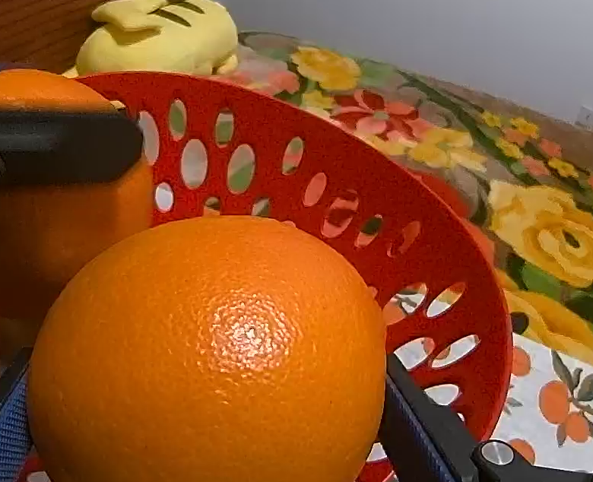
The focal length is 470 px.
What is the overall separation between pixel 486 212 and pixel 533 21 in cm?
125.9

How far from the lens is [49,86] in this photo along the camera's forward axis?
0.113m

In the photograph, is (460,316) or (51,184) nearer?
(51,184)

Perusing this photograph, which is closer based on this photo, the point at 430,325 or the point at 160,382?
the point at 160,382

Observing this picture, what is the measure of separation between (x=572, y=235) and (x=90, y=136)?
0.914 meters

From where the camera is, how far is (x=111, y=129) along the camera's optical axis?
0.099m

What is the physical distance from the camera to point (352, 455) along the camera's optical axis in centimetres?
8.4

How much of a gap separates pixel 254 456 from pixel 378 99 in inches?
43.66

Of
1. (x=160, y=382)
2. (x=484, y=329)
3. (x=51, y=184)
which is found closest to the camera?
(x=160, y=382)

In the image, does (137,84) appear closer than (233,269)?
No

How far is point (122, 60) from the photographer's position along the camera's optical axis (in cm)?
80.4

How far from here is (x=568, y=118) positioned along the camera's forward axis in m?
1.727

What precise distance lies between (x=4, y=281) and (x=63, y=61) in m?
0.932

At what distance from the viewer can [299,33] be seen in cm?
202.4

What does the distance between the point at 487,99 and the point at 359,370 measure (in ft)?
4.094

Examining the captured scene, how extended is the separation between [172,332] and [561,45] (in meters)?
2.019

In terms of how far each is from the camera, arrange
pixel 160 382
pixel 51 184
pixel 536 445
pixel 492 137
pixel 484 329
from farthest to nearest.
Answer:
1. pixel 492 137
2. pixel 536 445
3. pixel 484 329
4. pixel 51 184
5. pixel 160 382

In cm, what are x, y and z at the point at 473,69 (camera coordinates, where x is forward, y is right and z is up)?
(179.9, 77.6, 70.5)

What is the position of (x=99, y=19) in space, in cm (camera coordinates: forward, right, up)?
(83.7, -39.5, 46.7)

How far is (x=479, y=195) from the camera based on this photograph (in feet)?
2.805

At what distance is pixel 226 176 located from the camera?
0.848 ft

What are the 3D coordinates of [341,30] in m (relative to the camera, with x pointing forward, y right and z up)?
(1.937, 0.230, 0.929)

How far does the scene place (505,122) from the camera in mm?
1085
